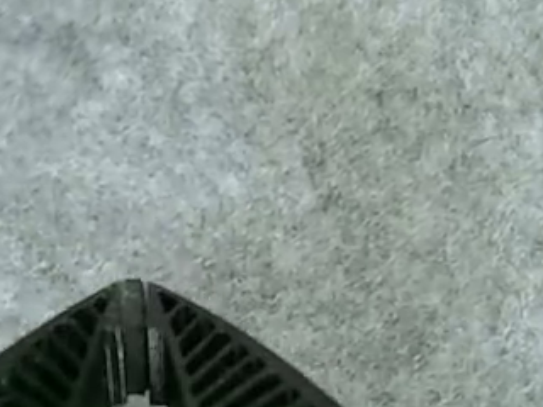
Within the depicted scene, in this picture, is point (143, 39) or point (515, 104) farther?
point (515, 104)

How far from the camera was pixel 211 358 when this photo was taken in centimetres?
11.1

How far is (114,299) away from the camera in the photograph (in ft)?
0.402

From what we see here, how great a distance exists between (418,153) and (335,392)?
0.177 feet

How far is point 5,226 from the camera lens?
5.22 inches

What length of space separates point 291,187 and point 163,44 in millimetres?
39

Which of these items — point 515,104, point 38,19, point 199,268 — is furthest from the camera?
point 515,104

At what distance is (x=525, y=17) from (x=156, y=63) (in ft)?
0.280

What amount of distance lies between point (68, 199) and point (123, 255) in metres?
0.015

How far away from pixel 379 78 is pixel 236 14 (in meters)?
0.034

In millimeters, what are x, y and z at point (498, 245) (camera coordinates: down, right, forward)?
(9, 50, 181)

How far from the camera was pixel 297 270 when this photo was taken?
160 mm

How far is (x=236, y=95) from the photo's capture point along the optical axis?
15.0 centimetres

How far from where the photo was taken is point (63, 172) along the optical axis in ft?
0.446

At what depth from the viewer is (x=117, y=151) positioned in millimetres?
140

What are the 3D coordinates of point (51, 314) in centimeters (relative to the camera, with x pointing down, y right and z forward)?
(2.0, -4.0, 13.9)

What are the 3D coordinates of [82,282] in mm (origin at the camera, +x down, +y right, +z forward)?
(15, -35, 140)

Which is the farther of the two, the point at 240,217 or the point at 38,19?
the point at 240,217

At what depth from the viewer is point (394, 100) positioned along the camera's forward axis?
0.166 m

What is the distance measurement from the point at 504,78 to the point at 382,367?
68mm

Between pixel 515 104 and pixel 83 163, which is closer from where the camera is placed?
pixel 83 163

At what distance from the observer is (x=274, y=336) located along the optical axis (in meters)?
0.160

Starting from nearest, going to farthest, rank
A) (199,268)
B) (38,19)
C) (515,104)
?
(38,19), (199,268), (515,104)
